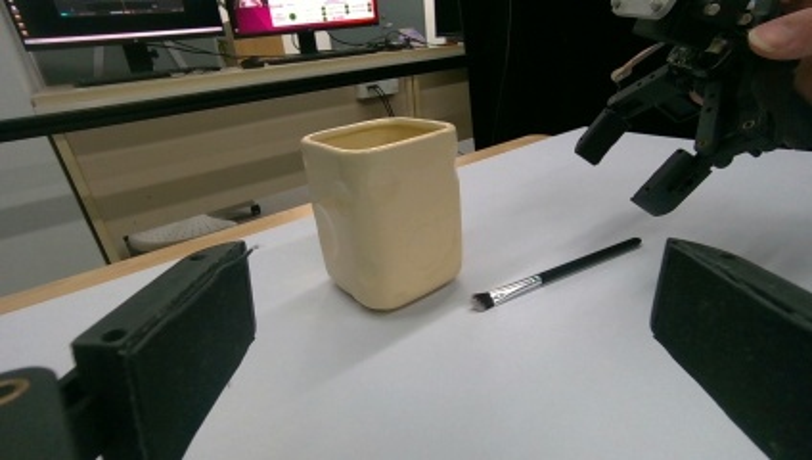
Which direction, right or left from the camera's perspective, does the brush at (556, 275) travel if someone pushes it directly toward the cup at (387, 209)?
left
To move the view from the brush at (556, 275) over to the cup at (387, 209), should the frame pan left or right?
left
